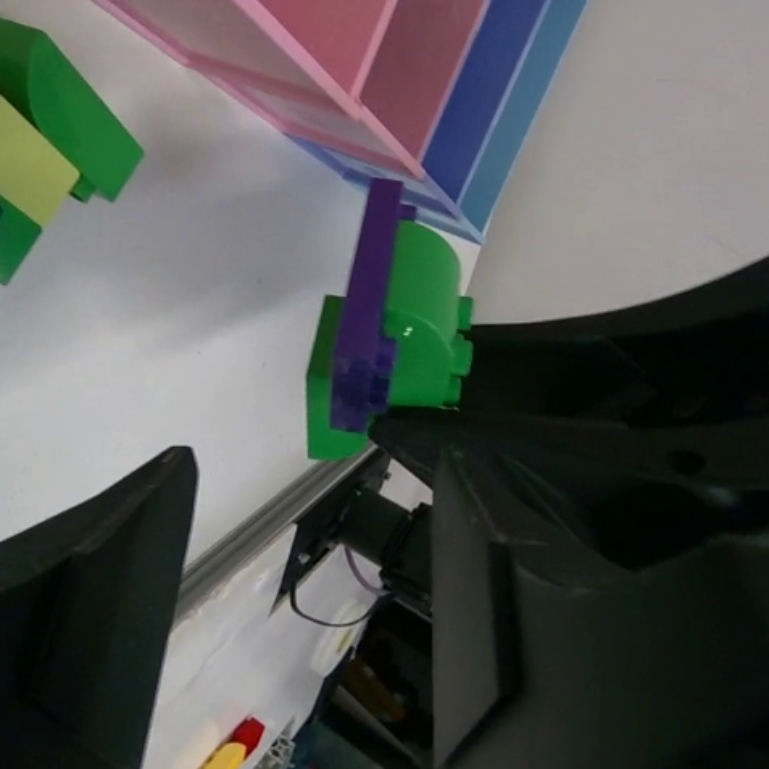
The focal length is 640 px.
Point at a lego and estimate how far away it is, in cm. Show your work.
Position in the image: (13, 55)
Endpoints: (24, 116), (78, 71)
Apparent size = √((78 - 24)² + (116 - 71)²) = 70 px
Physical size ≈ 1.8 cm
Distance = focal length × physical size / apparent size = 640 × 1.8 / 70 = 16.5 cm
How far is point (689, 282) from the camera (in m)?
0.658
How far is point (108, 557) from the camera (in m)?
0.097
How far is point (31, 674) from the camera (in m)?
0.075
